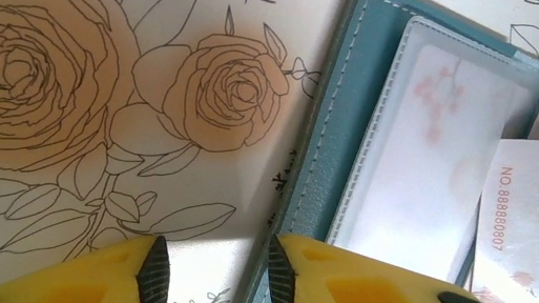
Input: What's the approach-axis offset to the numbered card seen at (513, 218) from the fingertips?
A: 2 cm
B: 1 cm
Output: A
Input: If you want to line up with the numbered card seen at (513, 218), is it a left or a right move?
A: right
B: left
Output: A
